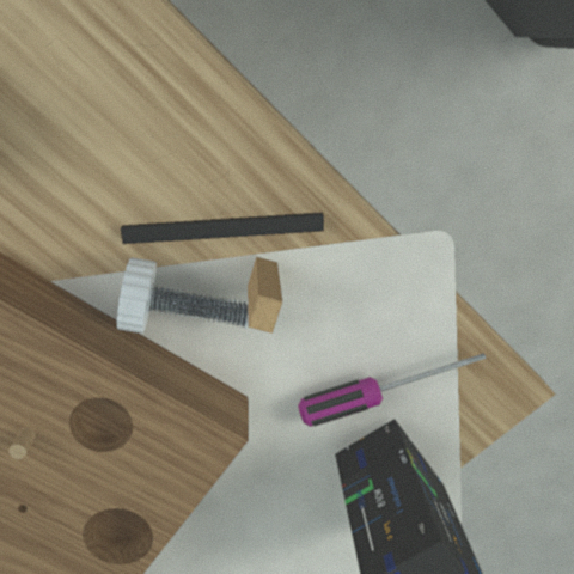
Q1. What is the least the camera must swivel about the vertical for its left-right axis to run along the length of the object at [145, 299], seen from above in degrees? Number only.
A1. 12

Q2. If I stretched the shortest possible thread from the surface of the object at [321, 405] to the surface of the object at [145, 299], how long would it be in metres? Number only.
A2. 0.06

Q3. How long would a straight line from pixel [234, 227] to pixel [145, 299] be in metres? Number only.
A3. 0.06

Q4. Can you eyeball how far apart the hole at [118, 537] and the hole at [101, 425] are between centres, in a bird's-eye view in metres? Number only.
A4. 0.07

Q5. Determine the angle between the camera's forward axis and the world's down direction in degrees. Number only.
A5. 21

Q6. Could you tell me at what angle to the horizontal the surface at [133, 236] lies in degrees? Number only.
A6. 0

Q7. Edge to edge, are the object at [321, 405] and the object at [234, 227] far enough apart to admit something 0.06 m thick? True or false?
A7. True.

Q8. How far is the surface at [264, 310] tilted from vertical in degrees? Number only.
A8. 90

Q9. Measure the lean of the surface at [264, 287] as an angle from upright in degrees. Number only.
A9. 0

